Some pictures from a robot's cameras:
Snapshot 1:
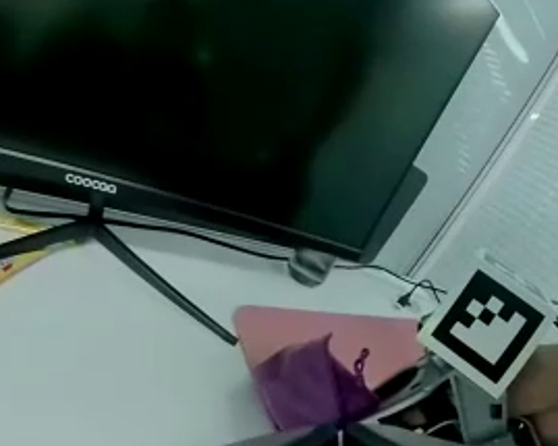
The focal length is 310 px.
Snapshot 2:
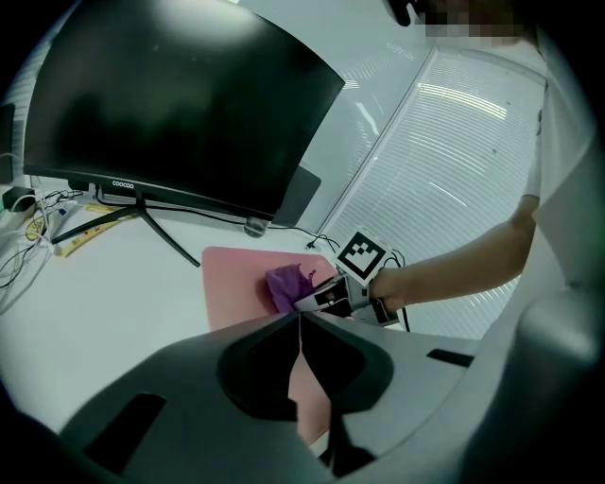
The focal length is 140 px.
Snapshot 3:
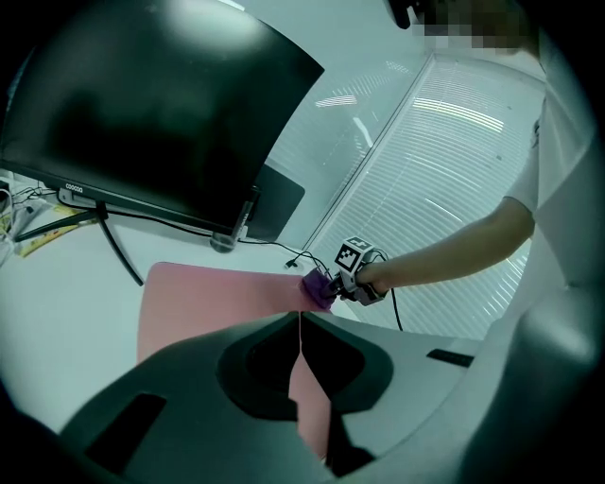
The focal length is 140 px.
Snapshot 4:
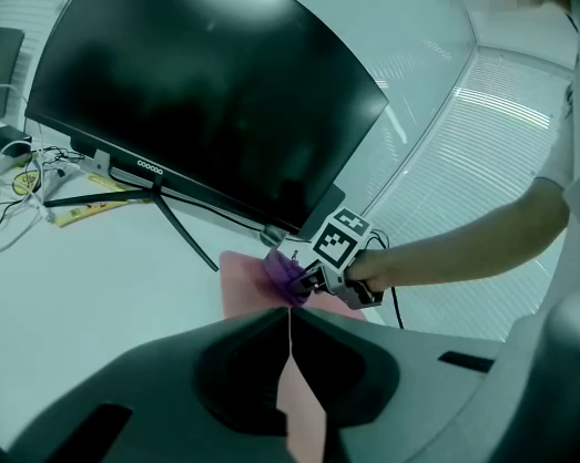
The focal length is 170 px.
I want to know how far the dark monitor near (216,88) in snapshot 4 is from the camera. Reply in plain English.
The depth is 18.0 centimeters.
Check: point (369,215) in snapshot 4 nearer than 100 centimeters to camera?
yes
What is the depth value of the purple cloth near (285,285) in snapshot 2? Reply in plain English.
The depth is 26.5 centimeters.
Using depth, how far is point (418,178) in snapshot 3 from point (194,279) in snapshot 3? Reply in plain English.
Straight line: 77.1 centimeters.
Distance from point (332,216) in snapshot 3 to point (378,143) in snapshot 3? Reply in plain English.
It's about 42.7 centimeters.
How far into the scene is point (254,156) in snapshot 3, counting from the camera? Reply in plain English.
That's 20.8 centimeters.
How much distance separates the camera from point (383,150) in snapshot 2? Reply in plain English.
59.4 centimeters or so.
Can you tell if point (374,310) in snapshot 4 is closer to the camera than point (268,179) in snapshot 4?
no
